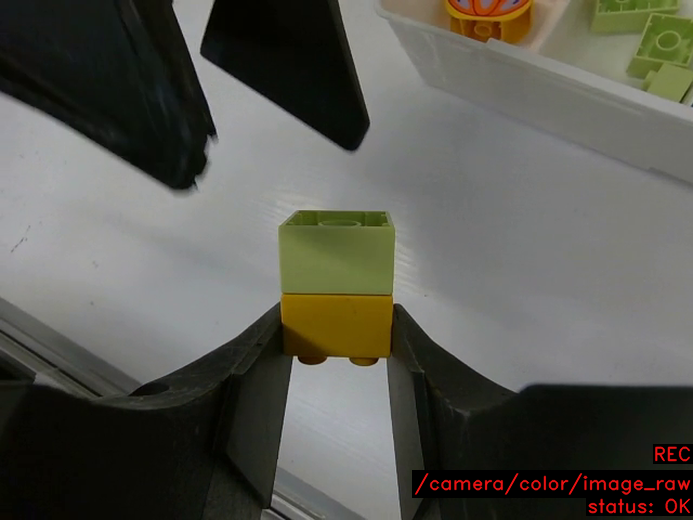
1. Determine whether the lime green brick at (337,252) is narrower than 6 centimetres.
Yep.
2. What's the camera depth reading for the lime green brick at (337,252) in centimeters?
11.5
